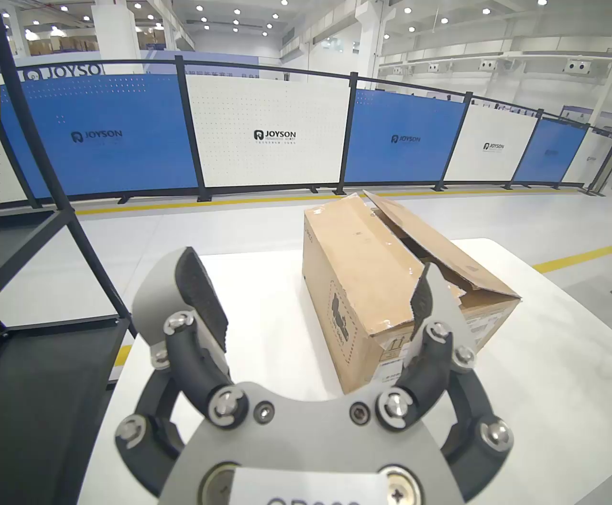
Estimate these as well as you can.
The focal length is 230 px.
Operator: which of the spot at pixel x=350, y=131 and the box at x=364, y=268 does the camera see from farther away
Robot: Of the two, the spot at pixel x=350, y=131 and the box at x=364, y=268, the farther is the spot at pixel x=350, y=131.
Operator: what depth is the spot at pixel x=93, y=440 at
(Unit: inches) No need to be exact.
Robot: The depth of the spot at pixel x=93, y=440 is 16 in.
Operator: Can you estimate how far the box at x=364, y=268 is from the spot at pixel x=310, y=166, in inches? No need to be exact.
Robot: The spot at pixel x=310, y=166 and the box at x=364, y=268 sit about 92 in from each other.
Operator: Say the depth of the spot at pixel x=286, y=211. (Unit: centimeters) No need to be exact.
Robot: The camera sees the spot at pixel x=286, y=211 at a depth of 224 cm.
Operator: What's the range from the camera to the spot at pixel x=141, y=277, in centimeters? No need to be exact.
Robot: The estimated depth of the spot at pixel x=141, y=277 from the camera is 138 cm.
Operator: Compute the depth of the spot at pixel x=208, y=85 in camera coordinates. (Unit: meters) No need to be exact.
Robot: Measured from the camera, the spot at pixel x=208, y=85 is 1.84 m away.
